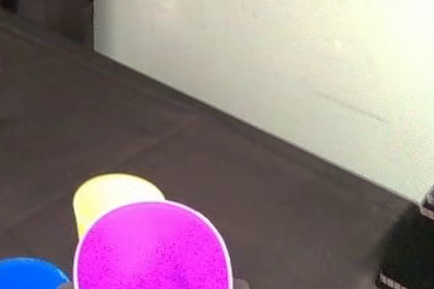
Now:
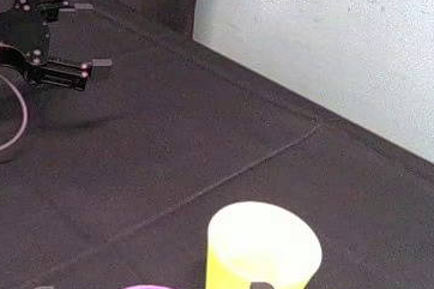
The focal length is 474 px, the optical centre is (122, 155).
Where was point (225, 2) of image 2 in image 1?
[124, 13]
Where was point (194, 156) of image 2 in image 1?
[84, 149]
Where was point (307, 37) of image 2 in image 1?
[196, 42]
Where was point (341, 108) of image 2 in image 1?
[230, 104]
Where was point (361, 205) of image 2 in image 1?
[226, 180]
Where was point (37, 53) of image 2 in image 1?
out of view
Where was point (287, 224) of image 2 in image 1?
[141, 191]
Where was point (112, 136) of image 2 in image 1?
[8, 136]
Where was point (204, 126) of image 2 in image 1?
[94, 123]
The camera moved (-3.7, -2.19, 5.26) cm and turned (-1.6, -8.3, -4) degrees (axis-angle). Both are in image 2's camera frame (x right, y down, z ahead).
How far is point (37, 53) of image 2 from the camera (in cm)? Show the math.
Same point in image 1: out of view, so can't triangulate
Depth ≈ 40.3 cm
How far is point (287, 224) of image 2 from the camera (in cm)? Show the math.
Same point in image 1: (141, 191)
Lens distortion: small
Corrected for the turn = (141, 191) rotated by (1.6, 8.3, 4) degrees = (208, 182)
Disparity in x = 208 - 287 = -79 px
Pixels from centre = 208 - 122 = 86 px
Depth = (focal length × move right - pixels from centre × move ahead) / disparity = (474 × (-3.7) - 86 × 5.26) / (-79) = (-1753.8 - 452.36) / (-79) = -2206.16 / (-79) = 27.9 cm
